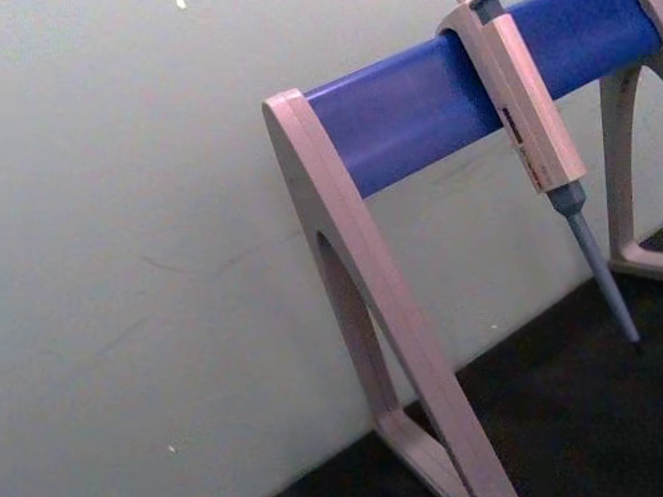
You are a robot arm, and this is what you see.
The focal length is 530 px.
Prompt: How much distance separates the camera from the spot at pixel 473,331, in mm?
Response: 455 mm

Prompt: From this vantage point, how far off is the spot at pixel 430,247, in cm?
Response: 42.7 cm

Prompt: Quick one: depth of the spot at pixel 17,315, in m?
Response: 0.345 m

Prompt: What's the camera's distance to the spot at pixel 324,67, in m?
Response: 0.386 m

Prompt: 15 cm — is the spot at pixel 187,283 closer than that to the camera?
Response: No

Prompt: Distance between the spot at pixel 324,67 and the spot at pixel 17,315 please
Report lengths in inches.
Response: 10.6 in

